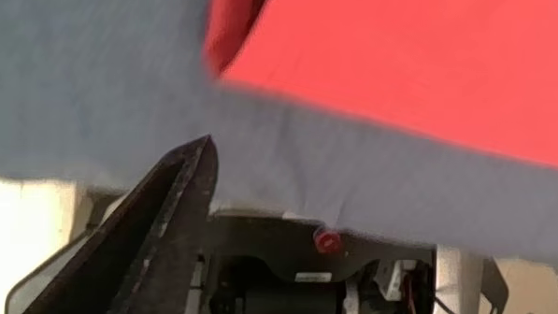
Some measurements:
depth at the surface at (70, 210):
82.6 centimetres
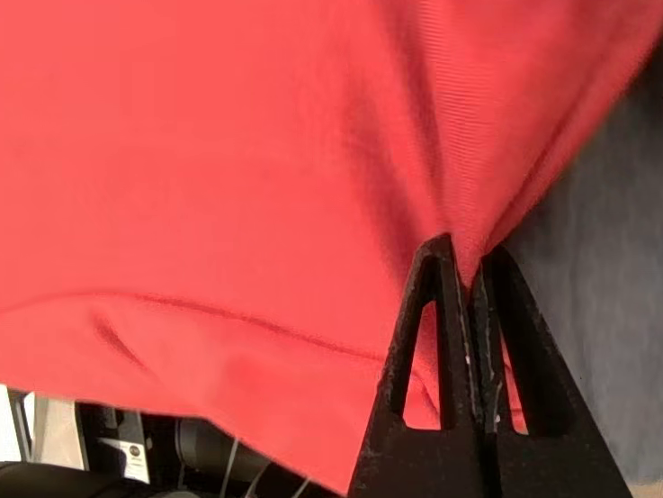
depth at the surface at (558, 194):
11.9 centimetres
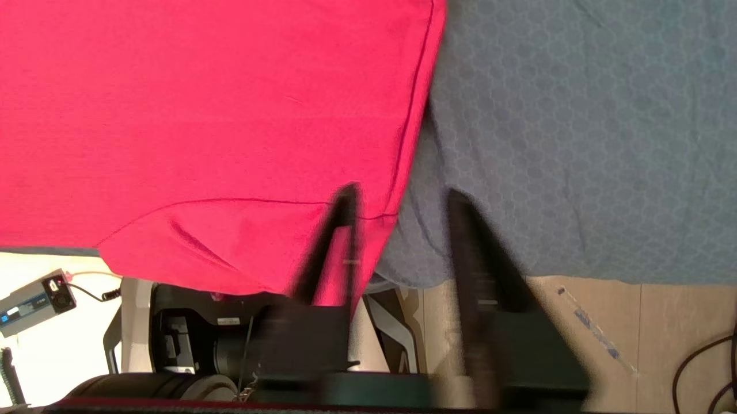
depth at the surface at (428, 201):
19.3 centimetres
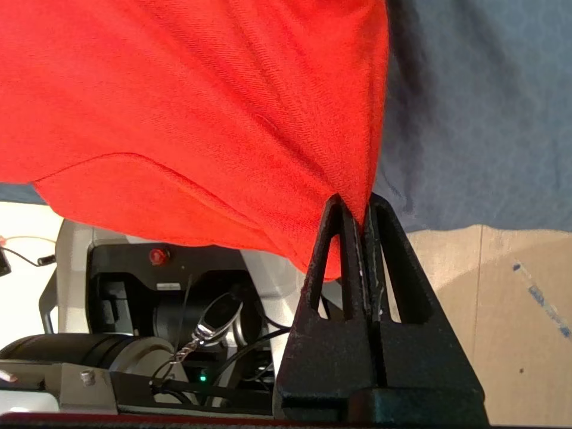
depth at the surface at (566, 69):
13.3 centimetres
